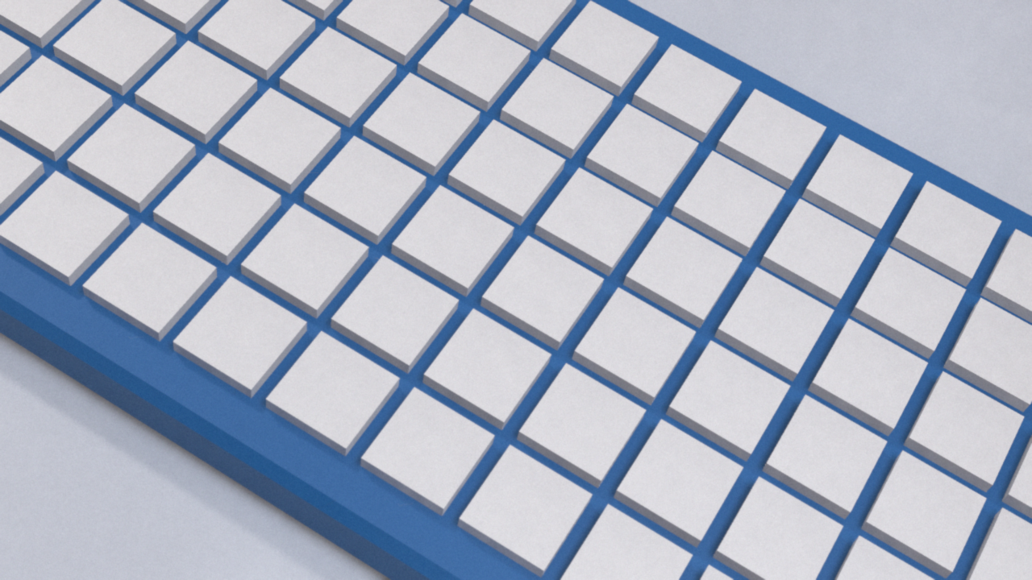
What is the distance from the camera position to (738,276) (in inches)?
11.13

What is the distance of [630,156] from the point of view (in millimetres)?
290

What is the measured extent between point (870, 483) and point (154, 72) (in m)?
0.152

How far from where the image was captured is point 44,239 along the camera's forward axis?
26.4 cm

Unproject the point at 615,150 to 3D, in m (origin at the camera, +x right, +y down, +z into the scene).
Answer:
(0.019, -0.027, 0.291)

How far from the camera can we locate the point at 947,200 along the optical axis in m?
0.295

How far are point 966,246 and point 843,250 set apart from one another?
0.024 metres

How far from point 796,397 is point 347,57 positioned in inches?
4.20

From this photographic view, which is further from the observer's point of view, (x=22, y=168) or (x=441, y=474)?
(x=22, y=168)

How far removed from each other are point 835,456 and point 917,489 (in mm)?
15

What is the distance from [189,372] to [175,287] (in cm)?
1.5

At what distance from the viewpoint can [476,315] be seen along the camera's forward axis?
0.267 m

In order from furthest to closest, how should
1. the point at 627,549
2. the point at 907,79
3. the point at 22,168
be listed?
the point at 907,79 > the point at 22,168 > the point at 627,549

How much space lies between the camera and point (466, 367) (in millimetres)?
262

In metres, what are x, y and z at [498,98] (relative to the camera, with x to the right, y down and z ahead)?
(-0.003, -0.037, 0.297)

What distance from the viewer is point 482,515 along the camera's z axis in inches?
9.74

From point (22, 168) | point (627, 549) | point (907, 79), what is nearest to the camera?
point (627, 549)

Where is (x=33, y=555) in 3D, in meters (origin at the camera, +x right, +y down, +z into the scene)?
(-0.079, 0.044, 0.252)

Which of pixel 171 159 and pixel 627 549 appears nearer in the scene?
pixel 627 549

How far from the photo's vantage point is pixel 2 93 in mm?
279

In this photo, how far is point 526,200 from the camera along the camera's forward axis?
0.282 metres

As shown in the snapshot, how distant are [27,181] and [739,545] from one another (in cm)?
13.9
